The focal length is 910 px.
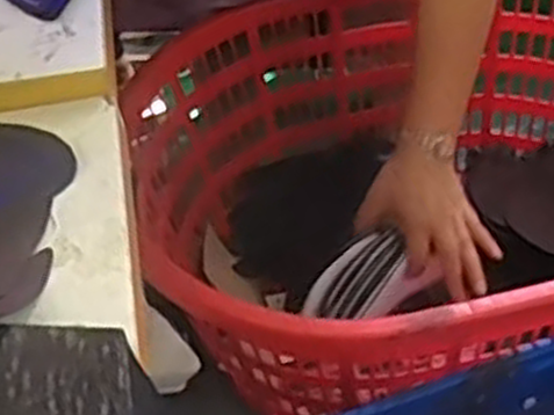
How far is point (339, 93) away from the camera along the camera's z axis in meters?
1.107

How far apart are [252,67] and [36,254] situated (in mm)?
545

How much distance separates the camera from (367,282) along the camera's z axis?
32.93 inches

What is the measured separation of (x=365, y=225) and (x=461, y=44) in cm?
19.9

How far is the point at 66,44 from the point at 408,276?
1.325 ft

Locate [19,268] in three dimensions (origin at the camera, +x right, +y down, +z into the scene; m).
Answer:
(-0.144, 0.034, 0.541)

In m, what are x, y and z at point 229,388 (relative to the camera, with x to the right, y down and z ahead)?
(-0.049, 0.193, 1.001)

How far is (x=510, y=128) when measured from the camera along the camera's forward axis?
3.823 ft

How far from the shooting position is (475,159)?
1.140 metres

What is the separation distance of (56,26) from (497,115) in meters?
0.678

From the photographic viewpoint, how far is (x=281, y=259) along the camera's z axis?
1.153 m

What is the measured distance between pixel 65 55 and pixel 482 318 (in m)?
0.372

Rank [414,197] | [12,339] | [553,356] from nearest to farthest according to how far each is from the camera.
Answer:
1. [12,339]
2. [553,356]
3. [414,197]

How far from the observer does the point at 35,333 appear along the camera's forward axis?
0.497 metres

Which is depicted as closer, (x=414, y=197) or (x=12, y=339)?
(x=12, y=339)

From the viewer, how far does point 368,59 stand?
1.094 meters

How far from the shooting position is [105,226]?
56.2cm

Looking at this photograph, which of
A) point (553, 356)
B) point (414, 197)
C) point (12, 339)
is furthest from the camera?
point (414, 197)

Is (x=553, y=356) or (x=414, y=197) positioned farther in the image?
(x=414, y=197)

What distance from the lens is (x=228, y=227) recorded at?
1116 mm

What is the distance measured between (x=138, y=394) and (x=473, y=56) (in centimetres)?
51.4

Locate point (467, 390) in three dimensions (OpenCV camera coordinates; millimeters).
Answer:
(167, 161, 798)
